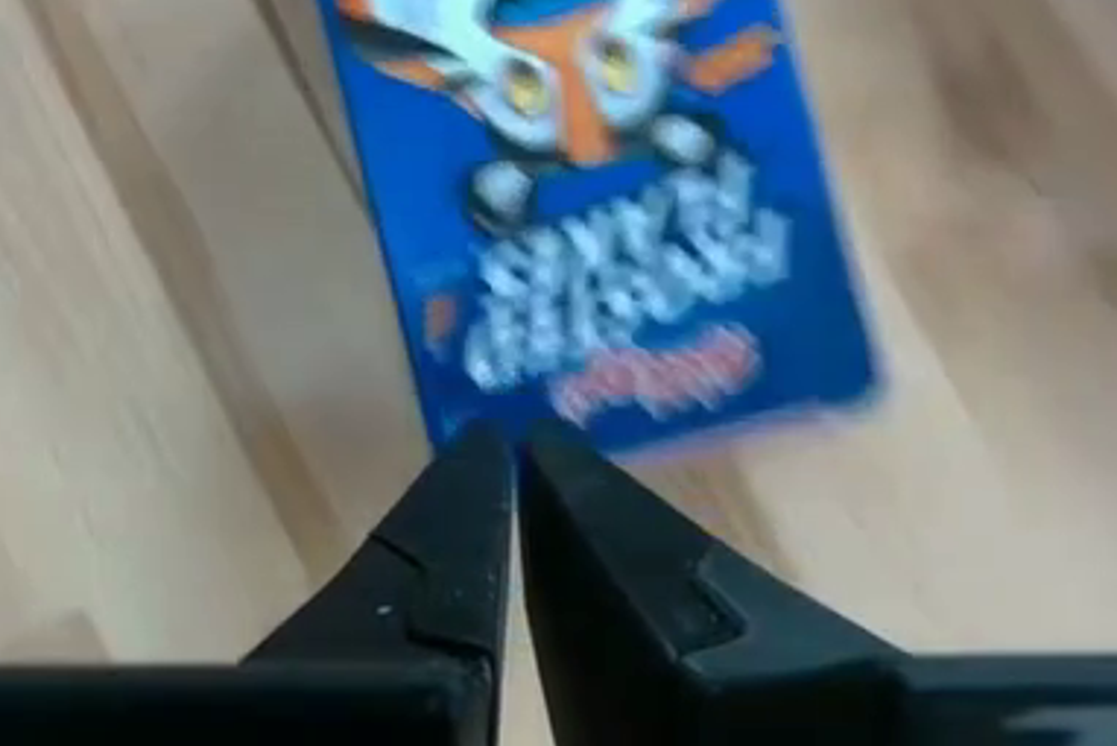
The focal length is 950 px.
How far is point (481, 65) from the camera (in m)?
0.151
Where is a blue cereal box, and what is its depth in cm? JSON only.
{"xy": [583, 127], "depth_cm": 15.0}
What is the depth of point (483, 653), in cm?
5.9
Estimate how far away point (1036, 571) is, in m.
0.184
